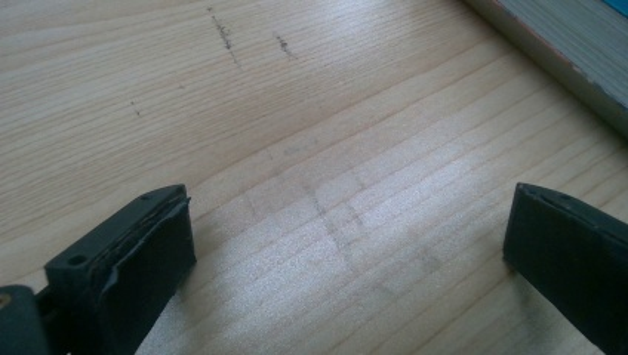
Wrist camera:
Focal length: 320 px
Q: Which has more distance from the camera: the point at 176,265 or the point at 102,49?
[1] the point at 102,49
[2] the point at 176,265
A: 1
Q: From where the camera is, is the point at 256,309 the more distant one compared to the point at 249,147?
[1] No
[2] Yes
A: 1
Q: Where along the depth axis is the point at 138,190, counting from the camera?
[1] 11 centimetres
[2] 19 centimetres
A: 1
